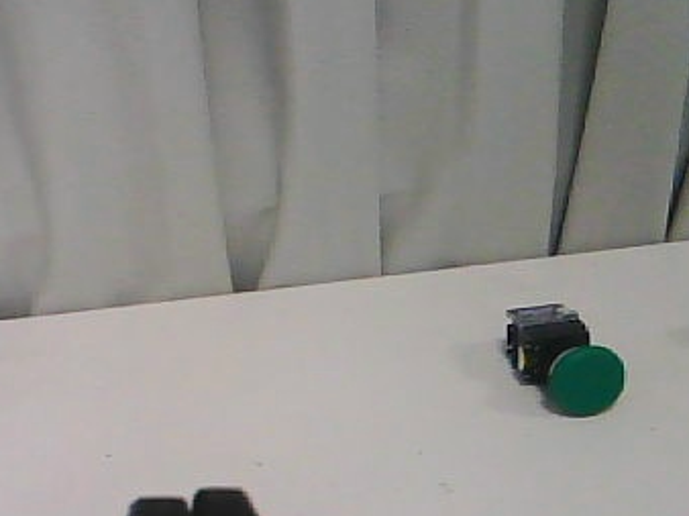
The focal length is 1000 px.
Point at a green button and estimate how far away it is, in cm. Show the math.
Pixel: (588, 374)
Endpoints: (549, 380), (624, 380)
Span in the image = 624 − 549 = 75 px
Physical span ≈ 3.6 cm
Distance = focal length × physical span ÷ span in the image = 1000 × 3.6 ÷ 75 = 48.0 cm
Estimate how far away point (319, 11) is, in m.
0.584
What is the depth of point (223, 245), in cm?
66.6
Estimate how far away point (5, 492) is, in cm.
50.2
